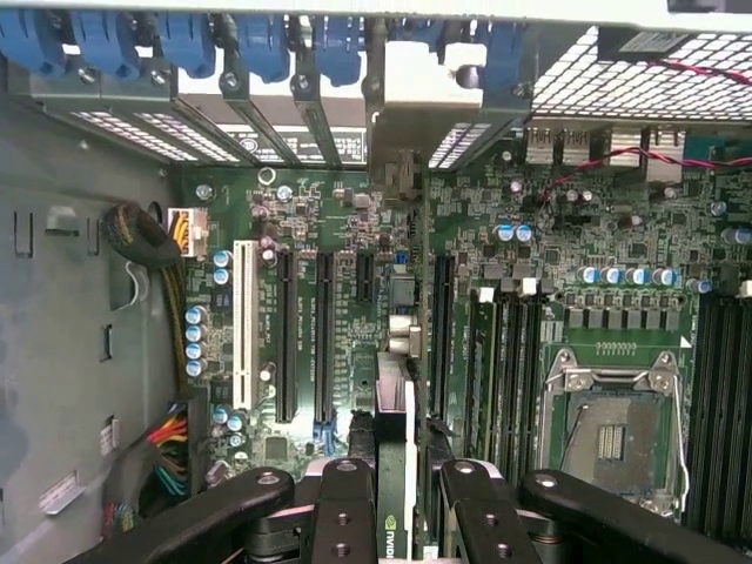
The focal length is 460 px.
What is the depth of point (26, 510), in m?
0.144
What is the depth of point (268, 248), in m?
0.235
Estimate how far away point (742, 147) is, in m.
0.230
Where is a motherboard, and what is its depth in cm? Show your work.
Pixel: (552, 351)
Edges: (188, 293), (696, 341)
Size in pixels = √((696 − 188)² + (341 − 293)²) = 510 px
Actual size ≈ 27.3 cm
Distance from the camera = focal length × actual size / size in pixels = 460 × 27.3 / 510 = 24.6 cm
